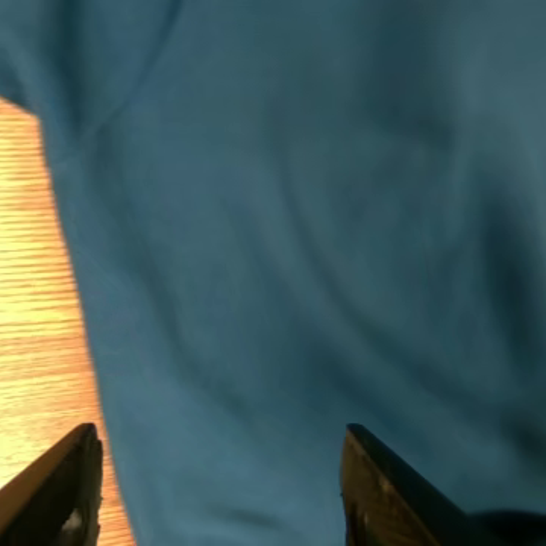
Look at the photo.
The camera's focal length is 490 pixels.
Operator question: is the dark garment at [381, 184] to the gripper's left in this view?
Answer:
no
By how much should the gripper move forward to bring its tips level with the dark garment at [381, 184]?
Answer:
approximately 13.3 centimeters
